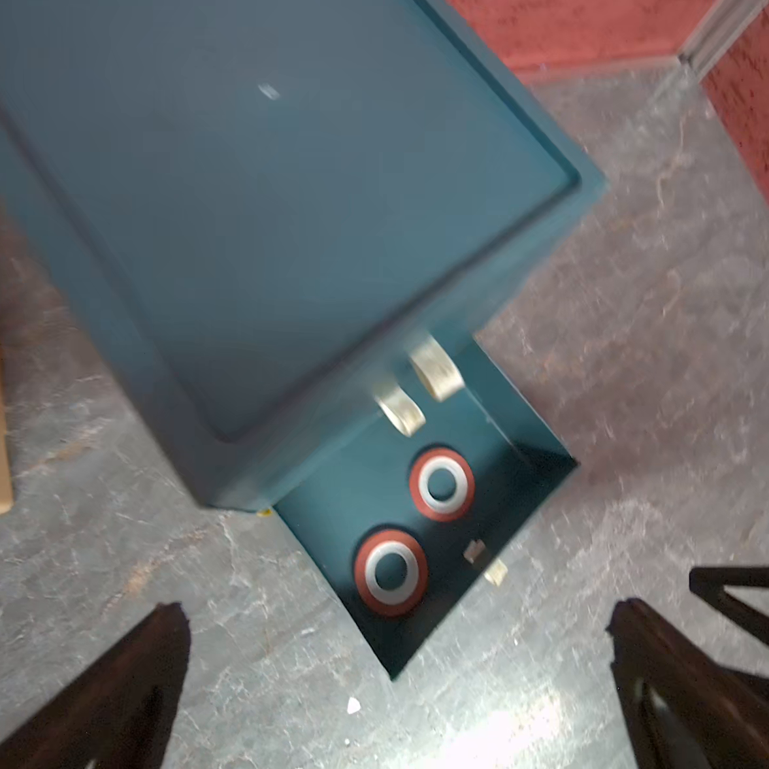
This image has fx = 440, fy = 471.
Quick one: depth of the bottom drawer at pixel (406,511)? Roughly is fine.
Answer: around 345 millimetres
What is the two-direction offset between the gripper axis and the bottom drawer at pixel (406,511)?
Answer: right by 5 millimetres; down by 158 millimetres
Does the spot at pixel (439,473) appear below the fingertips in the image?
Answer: no
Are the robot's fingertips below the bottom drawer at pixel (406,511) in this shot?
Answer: yes
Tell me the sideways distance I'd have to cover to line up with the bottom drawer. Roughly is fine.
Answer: right by 5 millimetres
